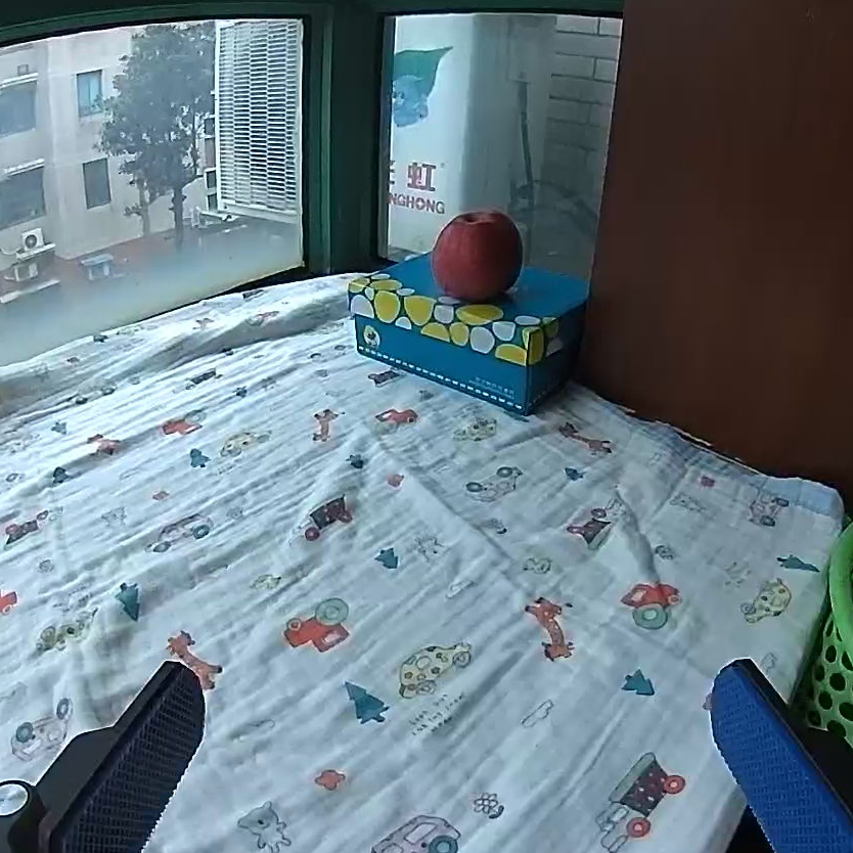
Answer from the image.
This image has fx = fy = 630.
Is the width of the red apple smaller than 3.5 cm? Return a boolean.

False

The tissue box located at x=507, y=350 needs to end up where the red apple located at x=480, y=244 is; how far left/right, up/down and forward/back should it go by the camera's axes? In centimetres, please.

Left: 2.3 cm / up: 9.9 cm / forward: 0.1 cm.

